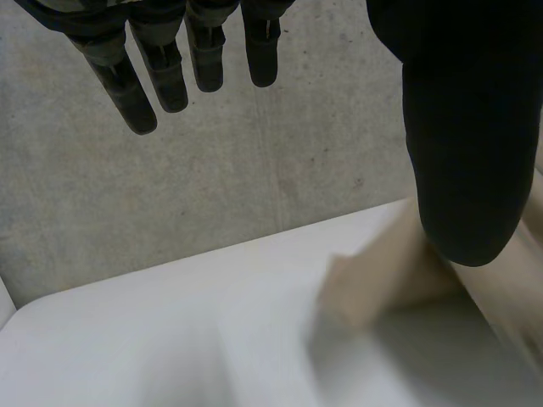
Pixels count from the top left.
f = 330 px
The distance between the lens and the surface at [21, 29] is 0.550 metres.
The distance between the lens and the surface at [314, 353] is 0.440 metres.
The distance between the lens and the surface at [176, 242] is 0.725 metres.
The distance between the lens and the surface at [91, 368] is 0.465 metres.
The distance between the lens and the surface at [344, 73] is 0.733 metres.
